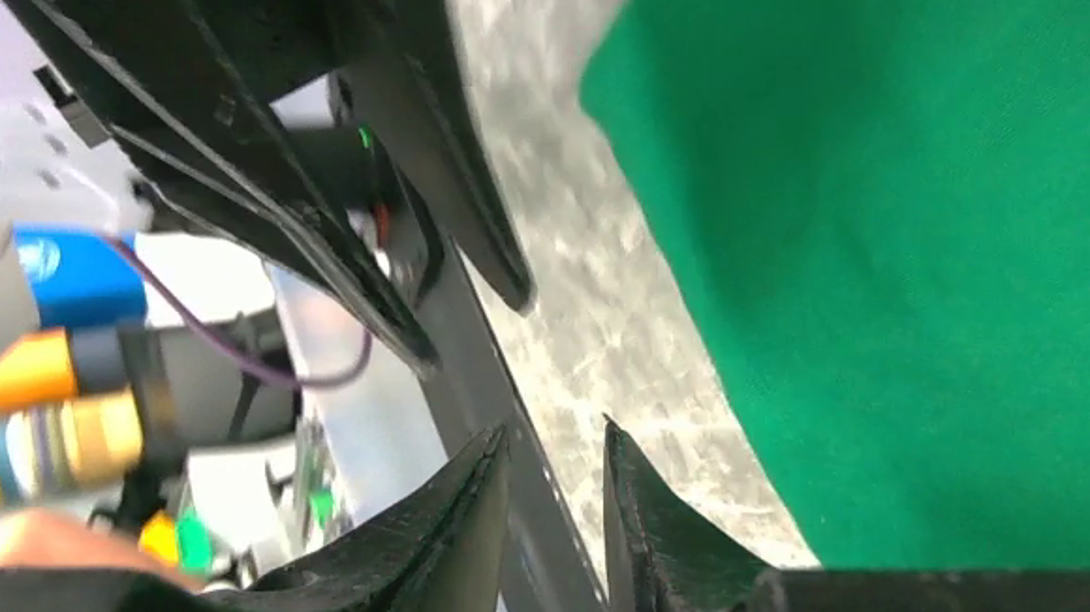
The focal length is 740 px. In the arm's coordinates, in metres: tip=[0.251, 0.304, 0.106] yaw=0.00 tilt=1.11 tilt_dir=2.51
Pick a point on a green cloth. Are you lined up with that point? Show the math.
Green cloth: pixel (886, 121)
Where the gripper would land if it went straight down: (823, 375)
Error right in the picture: about 0.010 m
Error up in the picture: about 0.062 m
Picture right, in the arm's axes = (cos(yaw), sin(yaw)) = (cos(0.00), sin(0.00)) = (1.000, 0.000)
Picture up, in the arm's axes = (-sin(yaw), cos(yaw)) = (0.000, 1.000)
Move = error right * picture right + error up * picture up = 0.010 * (1.000, 0.000) + 0.062 * (0.000, 1.000) = (0.010, 0.062) m
New position = tip + move = (0.251, 0.304) + (0.010, 0.062) = (0.261, 0.366) m
Length of the move = sqrt(0.010^2 + 0.062^2) = 0.063 m
Lined up (within 0.02 m)? 0.063 >= 0.02, so no
